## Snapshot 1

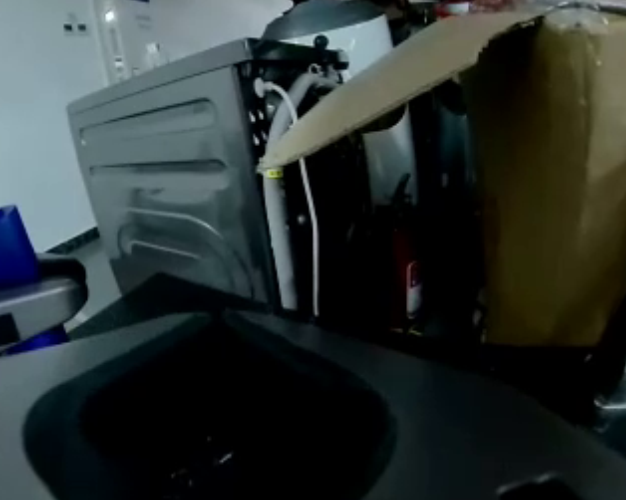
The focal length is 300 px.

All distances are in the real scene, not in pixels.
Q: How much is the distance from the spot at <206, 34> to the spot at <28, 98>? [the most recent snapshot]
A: 72.1 inches
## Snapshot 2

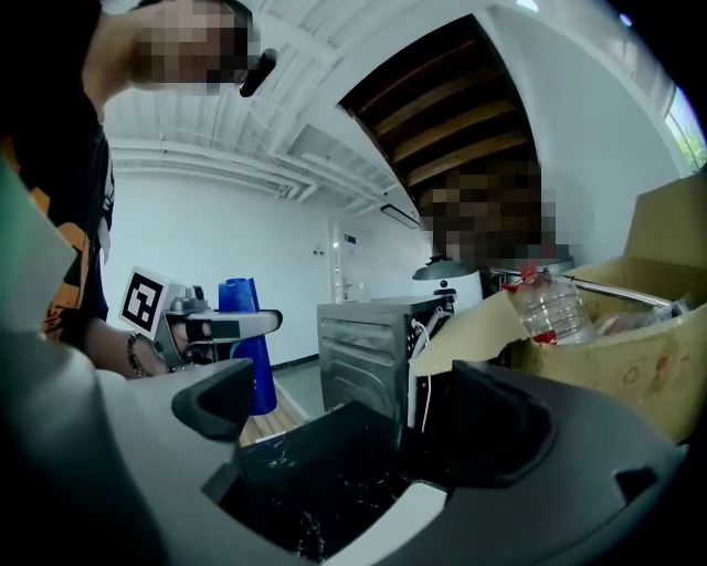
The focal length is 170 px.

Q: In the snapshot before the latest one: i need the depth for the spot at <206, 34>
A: 88.1 inches
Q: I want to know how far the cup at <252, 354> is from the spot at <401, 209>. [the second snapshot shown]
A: 142.2 inches
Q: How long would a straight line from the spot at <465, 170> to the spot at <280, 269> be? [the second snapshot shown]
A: 89.1 inches
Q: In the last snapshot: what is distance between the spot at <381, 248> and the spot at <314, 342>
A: 83.9 inches
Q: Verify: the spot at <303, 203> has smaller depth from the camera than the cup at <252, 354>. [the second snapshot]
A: no
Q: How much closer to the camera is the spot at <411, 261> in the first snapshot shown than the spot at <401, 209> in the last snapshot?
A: 95.6 inches
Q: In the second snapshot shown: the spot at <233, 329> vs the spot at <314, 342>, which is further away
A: the spot at <314, 342>
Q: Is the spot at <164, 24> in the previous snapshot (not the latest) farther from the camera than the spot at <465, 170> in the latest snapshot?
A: yes
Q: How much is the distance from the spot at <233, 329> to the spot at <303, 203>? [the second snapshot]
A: 97.2 inches
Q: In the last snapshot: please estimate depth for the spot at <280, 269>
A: 76.9 inches
